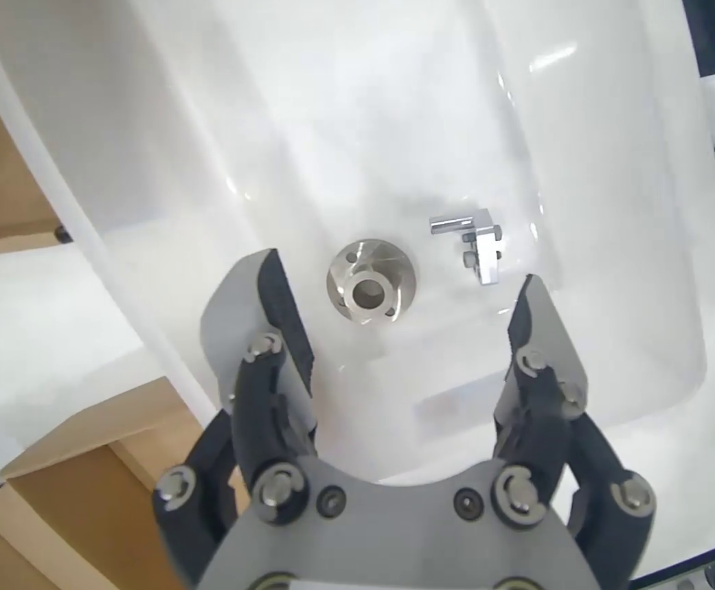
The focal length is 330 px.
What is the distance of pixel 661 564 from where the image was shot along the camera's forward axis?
0.947ft

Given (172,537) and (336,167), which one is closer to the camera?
(172,537)

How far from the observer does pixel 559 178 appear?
181 millimetres

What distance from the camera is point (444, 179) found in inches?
7.40

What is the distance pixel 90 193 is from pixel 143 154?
0.042m

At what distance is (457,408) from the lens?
23.8cm

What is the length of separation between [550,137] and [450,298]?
0.112 m

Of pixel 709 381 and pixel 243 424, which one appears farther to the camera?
pixel 709 381

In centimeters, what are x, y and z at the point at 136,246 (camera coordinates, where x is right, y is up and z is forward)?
(-9.1, 2.0, 13.9)

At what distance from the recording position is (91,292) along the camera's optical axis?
0.235m

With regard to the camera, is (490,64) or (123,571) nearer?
(490,64)

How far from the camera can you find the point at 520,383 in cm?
8.4

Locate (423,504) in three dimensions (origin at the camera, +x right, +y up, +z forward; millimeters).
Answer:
(12, -39, 62)

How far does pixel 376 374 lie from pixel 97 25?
251 mm

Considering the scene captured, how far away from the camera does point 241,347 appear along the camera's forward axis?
0.094 meters

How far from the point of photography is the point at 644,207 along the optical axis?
180 mm

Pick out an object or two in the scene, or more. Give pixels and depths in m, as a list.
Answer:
- flange (372,291): 0.204 m
- tray (360,48): 0.169 m
- bracket (474,240): 0.191 m

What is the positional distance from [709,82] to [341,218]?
61.2cm
